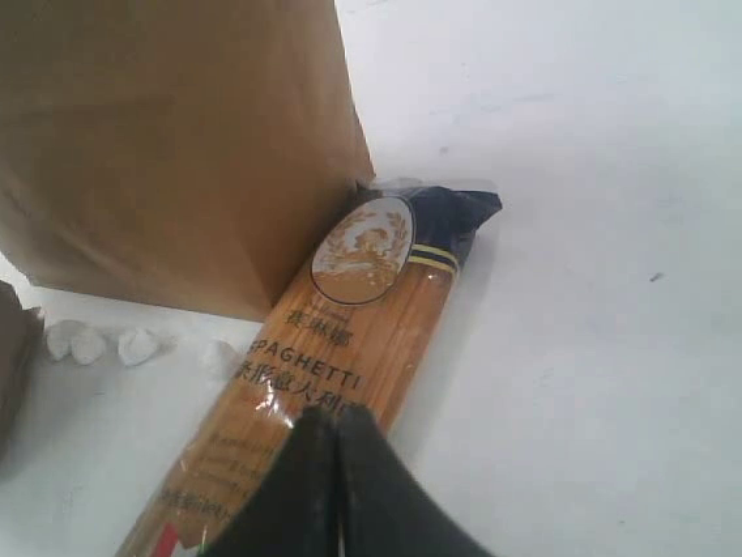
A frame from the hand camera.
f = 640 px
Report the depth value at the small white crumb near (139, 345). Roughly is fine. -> 357 mm.
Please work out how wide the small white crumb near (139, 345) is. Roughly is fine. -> 23 mm.
